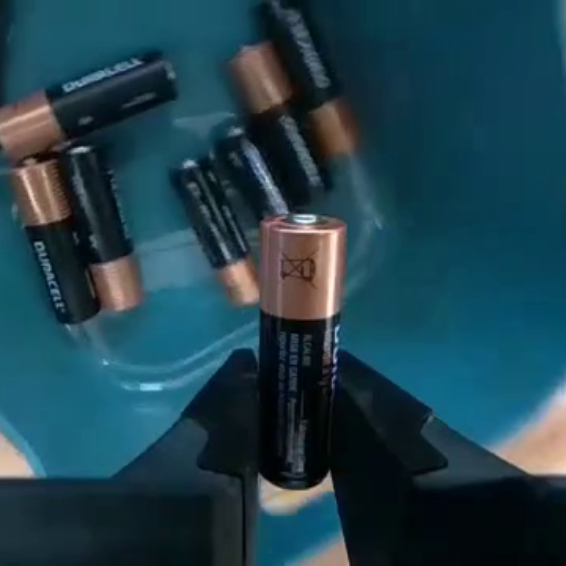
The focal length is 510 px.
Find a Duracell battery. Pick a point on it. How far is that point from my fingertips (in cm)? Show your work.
Where the fingertips would meet: at (297, 376), depth ≈ 11.0 cm
Duracell battery: at (301, 236), depth ≈ 7.9 cm
Ahead = object depth - fingertip depth = 7.9 - 11.0 = -3.1 cm
Right of the fingertips ≈ -0.2 cm
Down from the fingertips ≈ -2.7 cm
Total distance = √(ahead² + right² + down²) = √((-3.1)² + (-0.2)² + (-2.7)²) = 4.1 cm
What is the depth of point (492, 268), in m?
0.14
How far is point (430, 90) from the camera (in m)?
0.13
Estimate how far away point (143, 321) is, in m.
0.17
